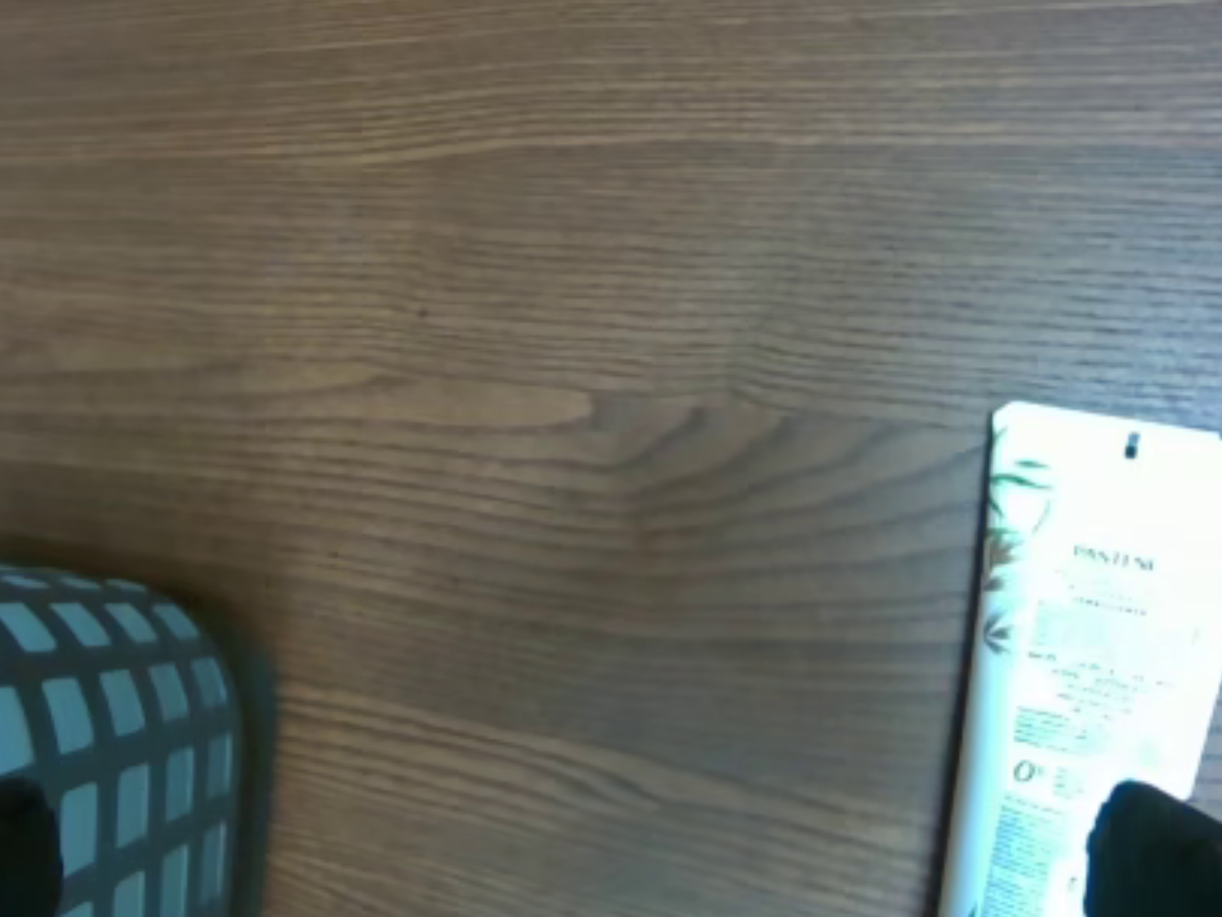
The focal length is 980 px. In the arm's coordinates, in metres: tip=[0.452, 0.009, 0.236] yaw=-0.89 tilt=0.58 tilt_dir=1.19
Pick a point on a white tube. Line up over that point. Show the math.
White tube: at (1129, 508)
Spot straight below the gripper: (776, 626)
Offset right in the image ≈ 0.102 m
Offset up in the image ≈ 0.038 m
Image right, in the arm's axes = (cos(yaw), sin(yaw)) = (cos(-0.89), sin(-0.89)) = (0.629, -0.777)
Image up, in the arm's axes = (-sin(yaw), cos(yaw)) = (0.777, 0.629)
Move = offset right * image right + offset up * image up = 0.102 * (0.629, -0.777) + 0.038 * (0.777, 0.629) = (0.094, -0.055) m
New position = tip + move = (0.452, 0.009) + (0.094, -0.055) = (0.546, -0.046) m
Distance to move = sqrt(0.094^2 + (-0.055)^2) = 0.109 m
Already lined up (within 0.02 m)? 0.109 >= 0.02, so no
